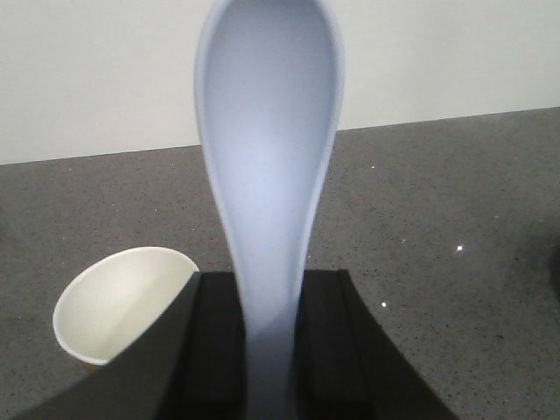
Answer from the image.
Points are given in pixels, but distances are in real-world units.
Euclidean distance the spot at <339, 326> to the spot at <63, 351> = 37.1 centimeters.
the spot at <218, 259> z-depth = 47.3 centimeters.
closest to lens, the spot at <521, 107> or the spot at <528, 370> = The spot at <528, 370>.
depth reading for the spot at <346, 168> = 61.1 centimeters.
nearer the camera, the spot at <339, 326> or the spot at <64, 93> = The spot at <339, 326>.
lens-to-spot at <63, 351> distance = 38.5 centimeters.
